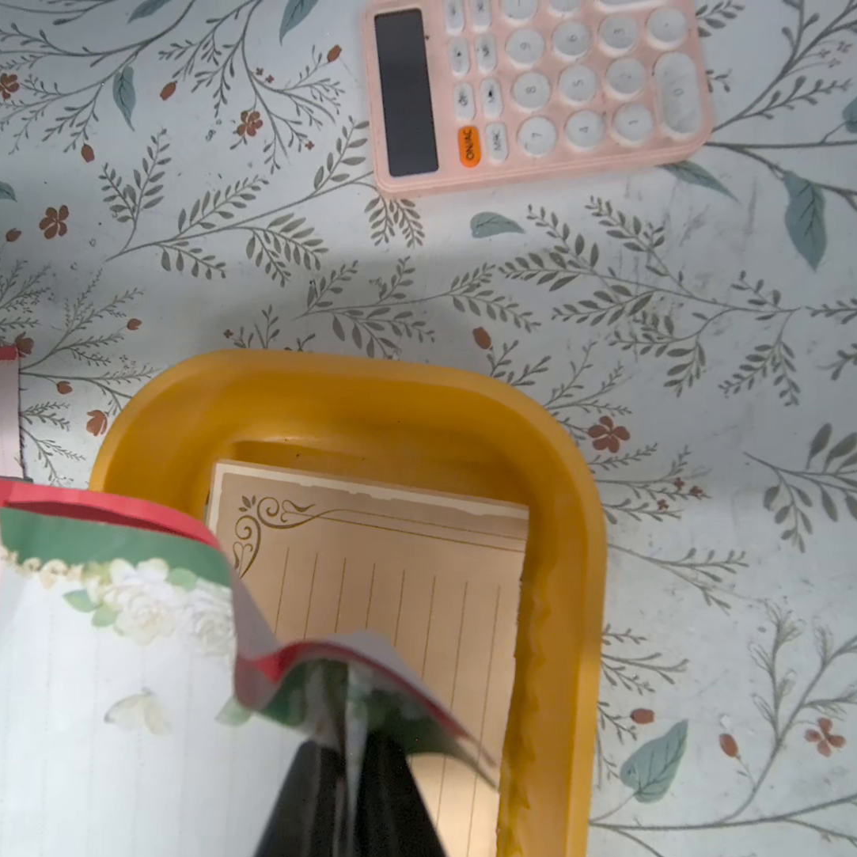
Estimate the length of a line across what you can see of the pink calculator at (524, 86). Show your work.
Physical span ≈ 14.2 cm
Edges: (369, 99), (705, 72)
Apparent span = √((705 − 369)² + (99 − 72)²) = 337 px
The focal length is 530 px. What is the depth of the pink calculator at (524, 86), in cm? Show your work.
Depth = focal length × physical span / apparent span = 530 × 14.2 / 337 = 22.3 cm
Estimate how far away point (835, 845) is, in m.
0.197
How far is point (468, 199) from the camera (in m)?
0.242
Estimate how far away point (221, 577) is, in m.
0.110
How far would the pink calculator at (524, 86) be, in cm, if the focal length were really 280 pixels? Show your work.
Depth = focal length × physical span / apparent span = 280 × 14.2 / 337 = 11.8 cm
